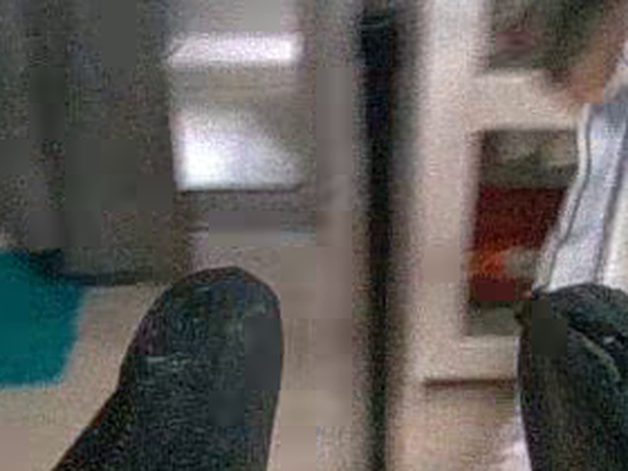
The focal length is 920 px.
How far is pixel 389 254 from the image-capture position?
500 millimetres

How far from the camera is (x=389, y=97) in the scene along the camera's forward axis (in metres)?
0.450

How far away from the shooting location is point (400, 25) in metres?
0.429

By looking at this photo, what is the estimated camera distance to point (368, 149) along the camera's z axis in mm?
465

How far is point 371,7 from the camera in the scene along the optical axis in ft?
1.438

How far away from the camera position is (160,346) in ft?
0.259

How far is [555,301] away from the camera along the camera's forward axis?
0.089 metres

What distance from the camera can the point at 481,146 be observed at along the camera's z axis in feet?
3.262

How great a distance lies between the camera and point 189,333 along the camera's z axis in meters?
0.081

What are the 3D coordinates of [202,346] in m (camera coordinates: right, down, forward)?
(-0.010, 0.010, 0.079)
